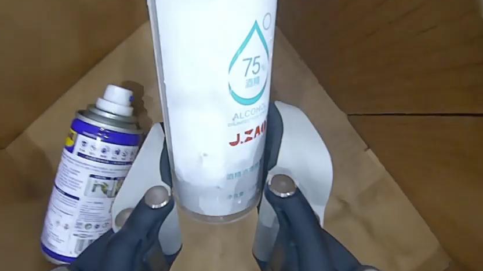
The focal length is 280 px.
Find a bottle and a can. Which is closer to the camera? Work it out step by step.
Bottle: at (213, 51), depth ~ 7.6 cm
Can: at (88, 179), depth ~ 16.3 cm
Compare the depths: 7.6 < 16.3
Closer: bottle
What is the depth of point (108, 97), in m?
0.173
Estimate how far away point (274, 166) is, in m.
0.090
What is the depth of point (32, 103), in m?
0.192
